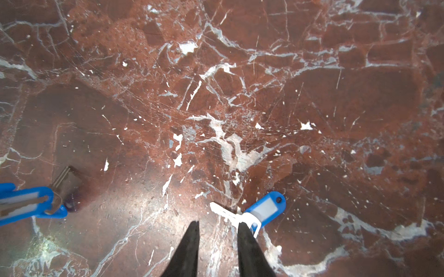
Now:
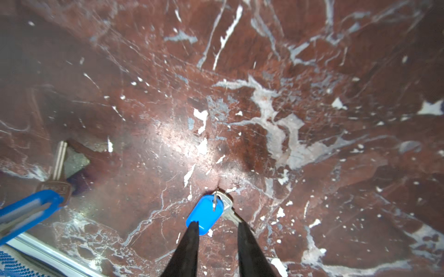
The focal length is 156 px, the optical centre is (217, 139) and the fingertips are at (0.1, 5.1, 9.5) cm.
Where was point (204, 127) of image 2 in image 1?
[180, 146]
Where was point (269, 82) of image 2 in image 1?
[218, 116]
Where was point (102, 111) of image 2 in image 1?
[108, 138]
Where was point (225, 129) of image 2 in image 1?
[193, 146]
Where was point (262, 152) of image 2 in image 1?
[219, 160]
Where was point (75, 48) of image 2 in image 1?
[101, 100]
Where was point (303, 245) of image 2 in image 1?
[263, 245]
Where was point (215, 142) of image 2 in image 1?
[187, 156]
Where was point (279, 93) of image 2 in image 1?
[225, 122]
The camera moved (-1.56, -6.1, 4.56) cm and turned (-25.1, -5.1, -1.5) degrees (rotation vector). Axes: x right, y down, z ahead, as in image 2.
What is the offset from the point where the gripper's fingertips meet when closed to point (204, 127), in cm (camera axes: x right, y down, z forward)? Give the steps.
Same point in image 1: (180, 146)
Lens distortion: small
Without the rotation = (180, 146) rotated by (25.1, 5.1, 1.5) degrees = (193, 74)
Parallax in y = 74 - 127 = -53 px
Pixels from centre = 74 - 139 = -65 px
Depth = (focal length * move down - pixels from centre * move ahead) / parallax = (156 * (-6.1) - (-65) * 4.56) / (-53) = (-951.6 - (-296.4)) / (-53) = -655.2 / (-53) = 12.4 cm
Right of the camera = (x - centre x) * depth / focal length = (204 - 217) * 12.4 / 156 = -1.0 cm
Down from the camera = (y - centre y) * depth / focal length = (127 - 139) * 12.4 / 156 = -1.0 cm
Offset = (right, down, depth) - fingertips = (-1.0, -1.0, 12.4) - (0.1, 5.1, 9.5) = (-1.1, -6.1, 2.9) cm
Between the fingers? no
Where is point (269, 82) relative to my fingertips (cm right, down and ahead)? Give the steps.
Same point in image 1: (218, 116)
Lens distortion: small
Without the rotation = (218, 116) rotated by (25.1, 5.1, 1.5) degrees = (235, 36)
Parallax in y = 36 - 82 = -46 px
Pixels from centre = 36 - 139 = -103 px
Depth = (focal length * move down - pixels from centre * move ahead) / parallax = (156 * (-6.1) - (-103) * 4.56) / (-46) = (-951.6 - (-469.68)) / (-46) = -481.92 / (-46) = 10.5 cm
Right of the camera ≈ 3.5 cm
Down from the camera ≈ -3.6 cm
Offset = (right, down, depth) - fingertips = (3.5, -3.6, 10.5) - (0.1, 5.1, 9.5) = (3.4, -8.7, 1.0) cm
Between the fingers? no
